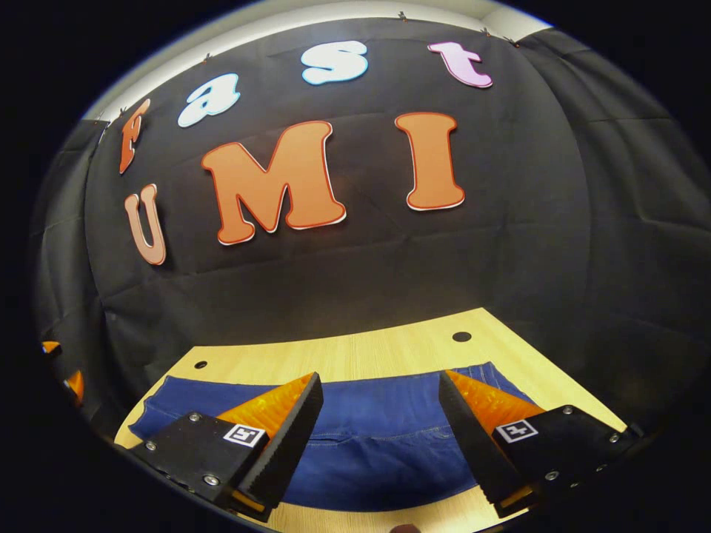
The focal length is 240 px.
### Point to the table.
(343, 356)

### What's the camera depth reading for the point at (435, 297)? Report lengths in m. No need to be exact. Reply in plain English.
0.62 metres, roughly.

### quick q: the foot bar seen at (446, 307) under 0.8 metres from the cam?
I can't find the foot bar in this picture.

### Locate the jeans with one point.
(372, 437)

